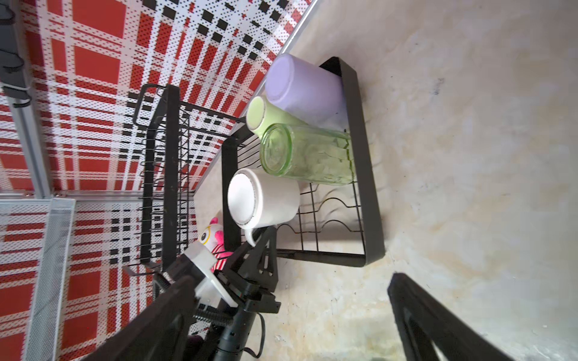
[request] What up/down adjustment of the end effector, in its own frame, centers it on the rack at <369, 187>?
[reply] 0.052 metres down
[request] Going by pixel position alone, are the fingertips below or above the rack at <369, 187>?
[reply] Below
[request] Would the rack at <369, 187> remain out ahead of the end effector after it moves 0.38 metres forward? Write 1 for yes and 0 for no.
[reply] 0
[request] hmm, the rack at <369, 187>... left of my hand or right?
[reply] Right
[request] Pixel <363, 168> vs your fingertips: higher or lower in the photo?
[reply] Higher
